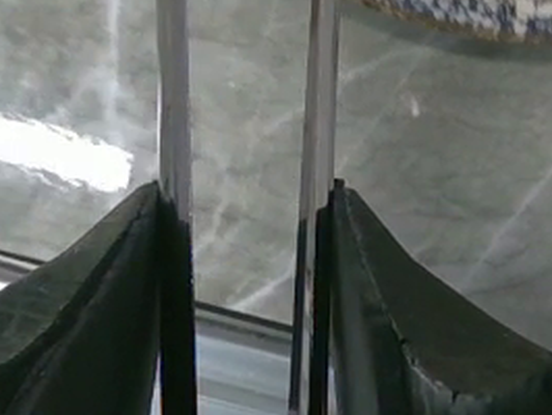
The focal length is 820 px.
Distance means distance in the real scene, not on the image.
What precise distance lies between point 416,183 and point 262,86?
54 mm

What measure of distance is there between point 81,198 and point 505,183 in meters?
0.127

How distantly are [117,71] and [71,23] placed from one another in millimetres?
19

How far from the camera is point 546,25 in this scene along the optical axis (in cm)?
21.3

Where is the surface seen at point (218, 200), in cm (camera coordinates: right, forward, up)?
(-1.7, 24.6, 0.3)

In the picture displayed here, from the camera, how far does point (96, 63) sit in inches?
9.35

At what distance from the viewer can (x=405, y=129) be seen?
241 millimetres

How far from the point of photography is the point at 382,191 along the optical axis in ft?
0.804

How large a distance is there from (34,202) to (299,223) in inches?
3.15

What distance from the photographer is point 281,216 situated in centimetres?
24.7

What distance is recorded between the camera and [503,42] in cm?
23.5

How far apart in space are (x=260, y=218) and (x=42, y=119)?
71 millimetres

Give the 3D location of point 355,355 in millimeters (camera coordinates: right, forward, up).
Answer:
(10, 103, -18)

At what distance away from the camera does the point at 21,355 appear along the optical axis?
0.253 ft

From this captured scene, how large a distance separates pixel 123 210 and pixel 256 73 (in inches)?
4.48

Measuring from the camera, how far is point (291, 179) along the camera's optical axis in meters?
0.245

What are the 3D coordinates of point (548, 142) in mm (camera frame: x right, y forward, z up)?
(81, 242, 20)

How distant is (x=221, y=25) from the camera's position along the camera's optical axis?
235 millimetres
